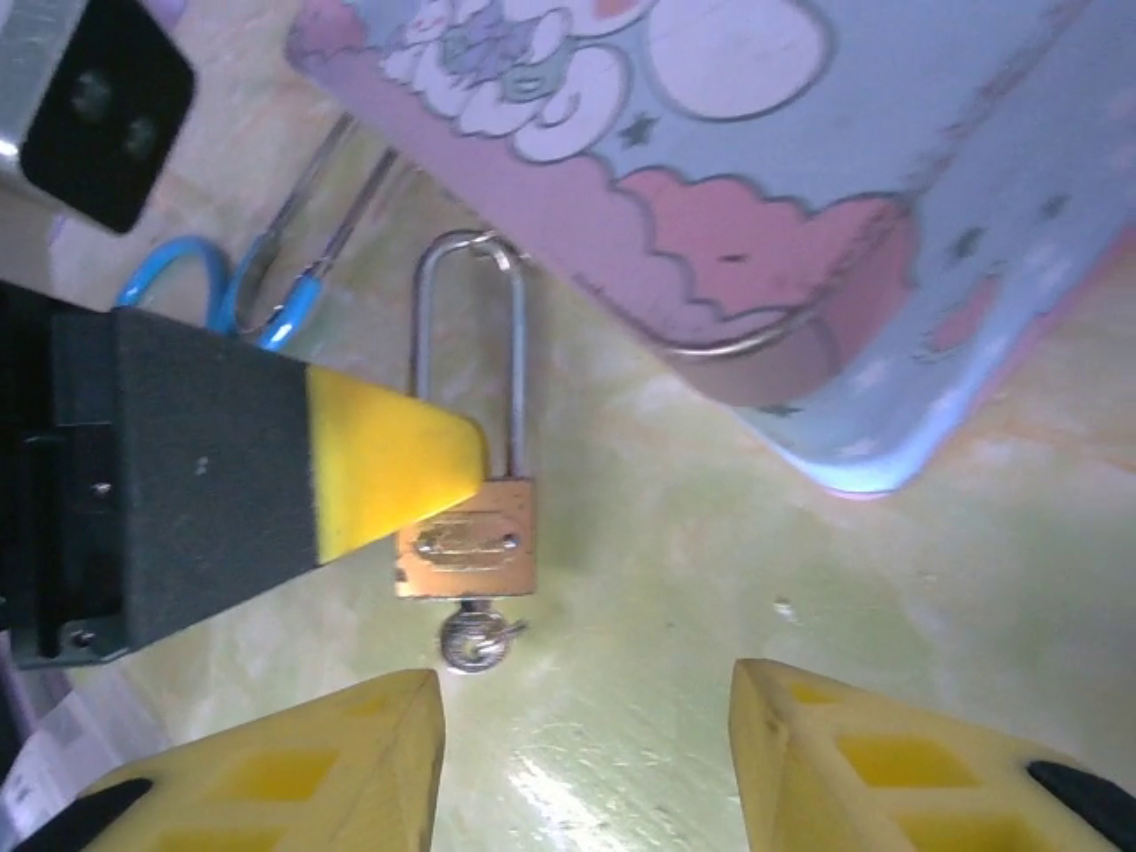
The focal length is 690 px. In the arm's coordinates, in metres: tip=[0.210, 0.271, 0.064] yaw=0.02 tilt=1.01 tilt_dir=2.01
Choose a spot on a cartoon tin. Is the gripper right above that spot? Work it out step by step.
Cartoon tin: pixel (746, 160)
Where the gripper would land: (738, 713)
Error right in the image: about 0.038 m
Error up in the image: about 0.057 m
Image right, in the arm's axes = (cos(yaw), sin(yaw)) = (cos(0.02), sin(0.02)) = (1.000, 0.020)
Image up, in the arm's axes = (-sin(yaw), cos(yaw)) = (-0.020, 1.000)
Move = error right * image right + error up * image up = 0.038 * (1.000, 0.020) + 0.057 * (-0.020, 1.000) = (0.037, 0.058) m
Target = tip + move = (0.210, 0.271) + (0.037, 0.058) = (0.247, 0.329) m
Distance to move = sqrt(0.037^2 + 0.058^2) = 0.069 m
Lined up (within 0.02 m)? 0.069 >= 0.02, so no
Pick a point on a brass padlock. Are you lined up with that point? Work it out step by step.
Brass padlock: pixel (465, 542)
Where the gripper would land: (738, 713)
Error right in the image: about -0.043 m
Error up in the image: about 0.035 m
Image right, in the arm's axes = (cos(yaw), sin(yaw)) = (cos(0.02), sin(0.02)) = (1.000, 0.020)
Image up, in the arm's axes = (-sin(yaw), cos(yaw)) = (-0.020, 1.000)
Move = error right * image right + error up * image up = -0.043 * (1.000, 0.020) + 0.035 * (-0.020, 1.000) = (-0.044, 0.034) m
Target = tip + move = (0.210, 0.271) + (-0.044, 0.034) = (0.166, 0.305) m
Distance to move = sqrt((-0.044)^2 + 0.034^2) = 0.056 m
Lined up (within 0.02 m)? 0.056 >= 0.02, so no
